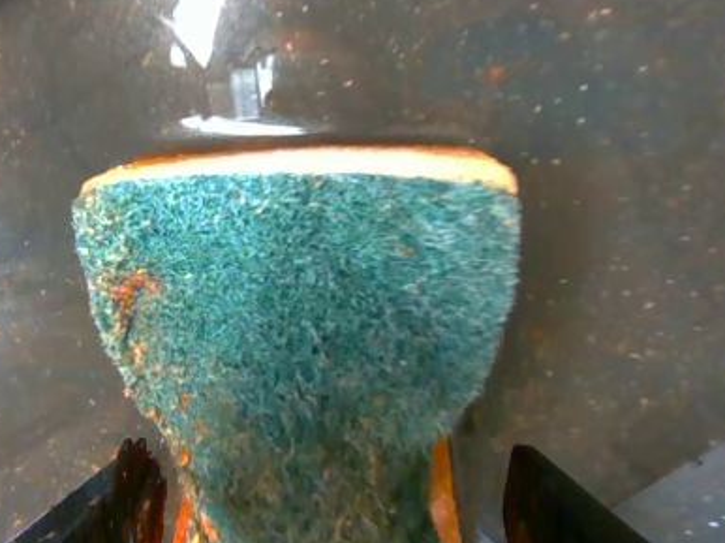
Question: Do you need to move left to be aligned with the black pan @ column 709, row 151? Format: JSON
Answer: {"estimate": false}

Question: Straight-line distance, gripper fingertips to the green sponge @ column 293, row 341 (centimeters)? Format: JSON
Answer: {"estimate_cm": 3.0}

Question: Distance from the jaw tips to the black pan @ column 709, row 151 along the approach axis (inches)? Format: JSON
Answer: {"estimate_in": 1.3}

